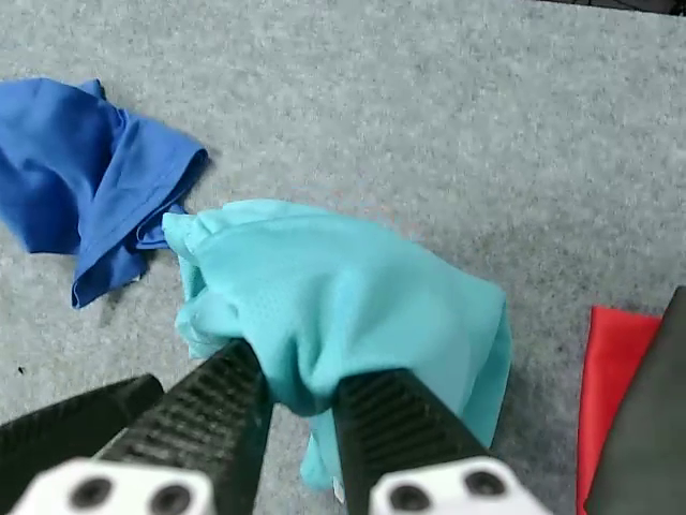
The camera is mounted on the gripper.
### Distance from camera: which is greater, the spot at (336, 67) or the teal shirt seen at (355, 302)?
The spot at (336, 67).

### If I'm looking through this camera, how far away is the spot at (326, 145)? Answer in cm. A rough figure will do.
38 centimetres.

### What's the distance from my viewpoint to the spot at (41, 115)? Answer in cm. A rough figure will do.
37 centimetres.

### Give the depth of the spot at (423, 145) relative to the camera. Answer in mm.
356 millimetres.

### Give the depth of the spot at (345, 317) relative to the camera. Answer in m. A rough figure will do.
0.12 metres.

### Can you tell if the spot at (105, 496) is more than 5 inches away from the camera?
Nope.

